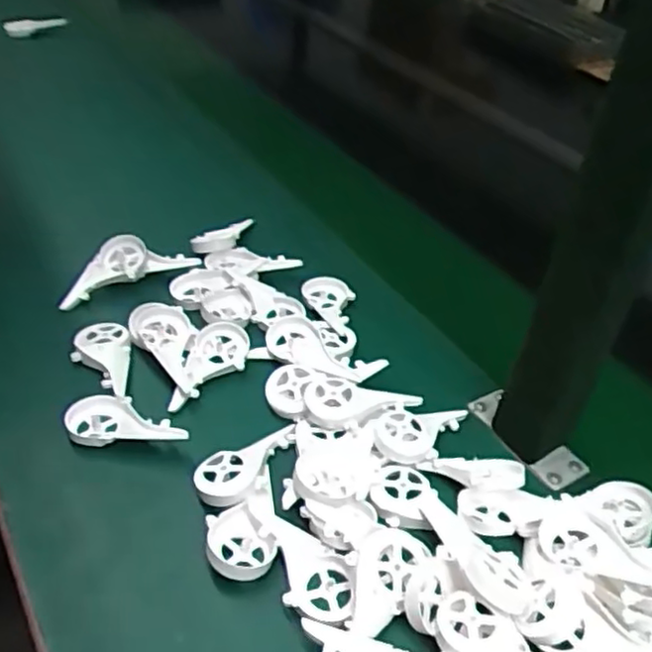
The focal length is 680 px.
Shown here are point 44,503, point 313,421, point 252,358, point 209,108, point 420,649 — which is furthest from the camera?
point 209,108

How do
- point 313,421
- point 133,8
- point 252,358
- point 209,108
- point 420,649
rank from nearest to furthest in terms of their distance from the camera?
point 420,649, point 313,421, point 252,358, point 209,108, point 133,8

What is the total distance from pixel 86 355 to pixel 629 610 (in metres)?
0.428

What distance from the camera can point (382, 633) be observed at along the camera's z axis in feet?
1.299

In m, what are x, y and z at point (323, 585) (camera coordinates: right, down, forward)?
(-0.001, 0.164, 0.428)

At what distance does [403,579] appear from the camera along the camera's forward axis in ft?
1.347

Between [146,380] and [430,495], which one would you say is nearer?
[430,495]

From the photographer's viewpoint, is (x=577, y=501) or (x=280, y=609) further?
(x=577, y=501)

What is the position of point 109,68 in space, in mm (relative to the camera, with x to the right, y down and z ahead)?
(-314, -374, 997)

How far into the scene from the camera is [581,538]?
0.441 metres

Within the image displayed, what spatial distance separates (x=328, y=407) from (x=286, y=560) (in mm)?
118

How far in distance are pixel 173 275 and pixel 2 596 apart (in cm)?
74.4

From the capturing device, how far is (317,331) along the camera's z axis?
58.6 cm

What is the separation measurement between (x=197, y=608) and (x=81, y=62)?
0.872 meters

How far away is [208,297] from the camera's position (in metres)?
0.631

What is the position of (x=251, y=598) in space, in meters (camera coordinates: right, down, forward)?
(-0.045, 0.166, 0.414)

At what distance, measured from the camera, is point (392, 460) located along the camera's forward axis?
0.492 m

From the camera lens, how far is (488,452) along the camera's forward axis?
517 millimetres

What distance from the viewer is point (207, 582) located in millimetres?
421

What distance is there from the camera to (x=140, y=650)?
388 millimetres

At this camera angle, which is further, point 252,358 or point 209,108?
point 209,108

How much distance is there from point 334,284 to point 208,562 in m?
0.308

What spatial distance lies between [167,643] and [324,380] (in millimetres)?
217
